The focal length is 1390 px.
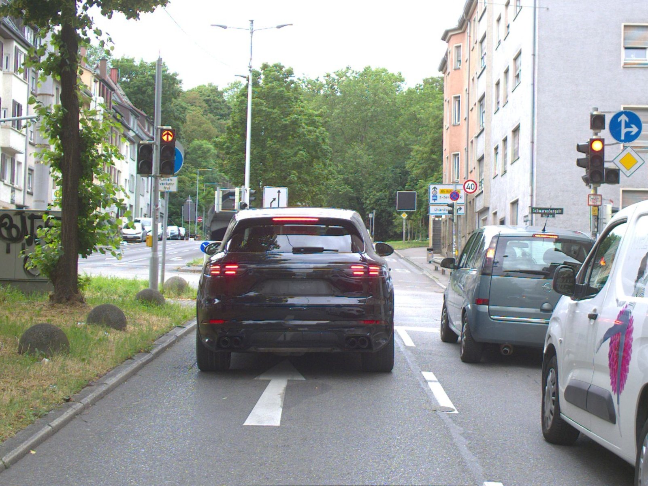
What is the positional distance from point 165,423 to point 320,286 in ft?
10.1

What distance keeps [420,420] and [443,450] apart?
1374mm

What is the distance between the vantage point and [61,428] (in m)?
9.75

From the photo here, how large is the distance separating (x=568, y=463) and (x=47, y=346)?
579 centimetres

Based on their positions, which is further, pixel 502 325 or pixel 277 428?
pixel 502 325

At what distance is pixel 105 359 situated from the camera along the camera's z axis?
44.4 feet

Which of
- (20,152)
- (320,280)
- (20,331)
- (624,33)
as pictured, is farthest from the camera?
(20,152)

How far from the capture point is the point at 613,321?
8364 mm

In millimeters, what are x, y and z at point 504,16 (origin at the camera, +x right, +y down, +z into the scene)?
(7747, -9670, 59418)

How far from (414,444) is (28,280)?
13.0 metres

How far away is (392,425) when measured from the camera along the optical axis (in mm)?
10577

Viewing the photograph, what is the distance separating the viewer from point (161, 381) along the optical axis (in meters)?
13.2

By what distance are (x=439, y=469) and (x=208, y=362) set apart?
5242 mm

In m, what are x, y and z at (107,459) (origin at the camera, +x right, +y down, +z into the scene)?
(-1.39, 1.38, 8.91)

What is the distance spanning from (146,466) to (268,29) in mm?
48506

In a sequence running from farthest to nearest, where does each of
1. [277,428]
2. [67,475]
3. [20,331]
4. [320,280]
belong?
[20,331] → [320,280] → [277,428] → [67,475]

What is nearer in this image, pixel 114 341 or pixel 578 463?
pixel 578 463

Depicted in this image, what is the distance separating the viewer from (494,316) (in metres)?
15.2

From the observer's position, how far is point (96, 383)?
39.7 ft

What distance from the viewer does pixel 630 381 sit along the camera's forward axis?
778 centimetres

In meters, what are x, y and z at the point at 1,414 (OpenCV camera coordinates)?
(-2.28, 1.20, 9.84)

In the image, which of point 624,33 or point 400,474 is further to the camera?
point 624,33

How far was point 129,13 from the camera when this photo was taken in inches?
805
